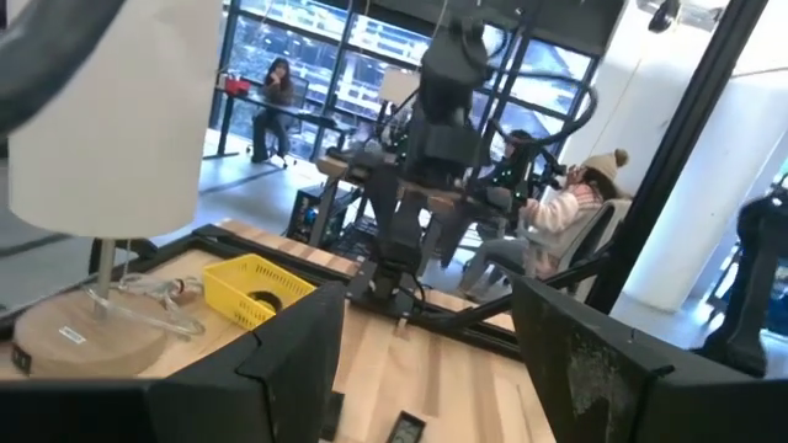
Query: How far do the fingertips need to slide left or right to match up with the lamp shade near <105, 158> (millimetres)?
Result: Left: 266 millimetres.
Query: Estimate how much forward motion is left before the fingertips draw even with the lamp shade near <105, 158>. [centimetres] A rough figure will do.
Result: About 25 centimetres.
